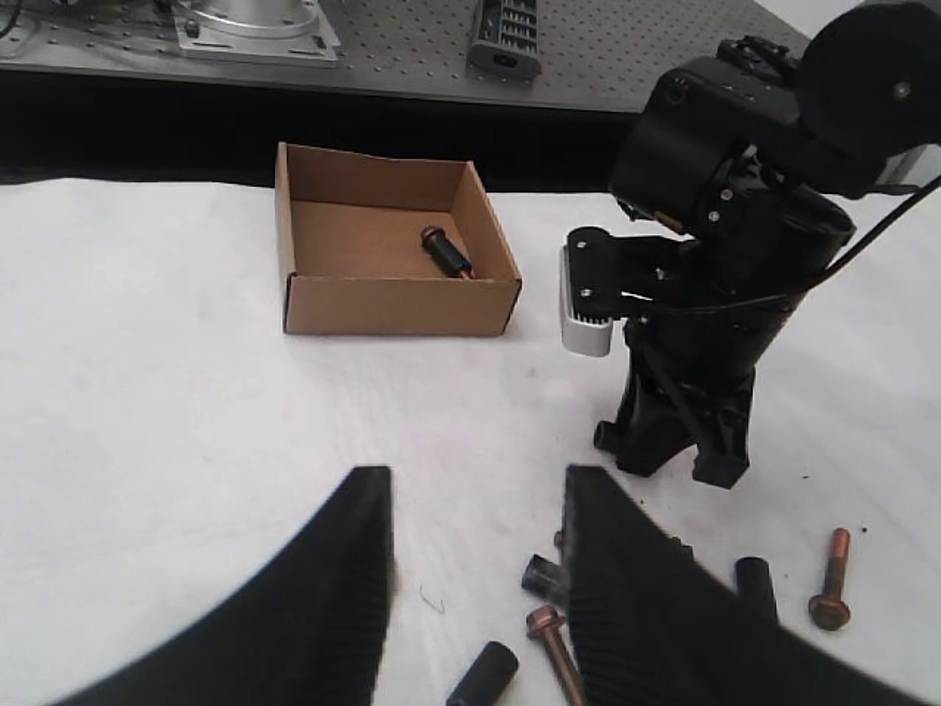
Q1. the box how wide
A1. 0.155 m

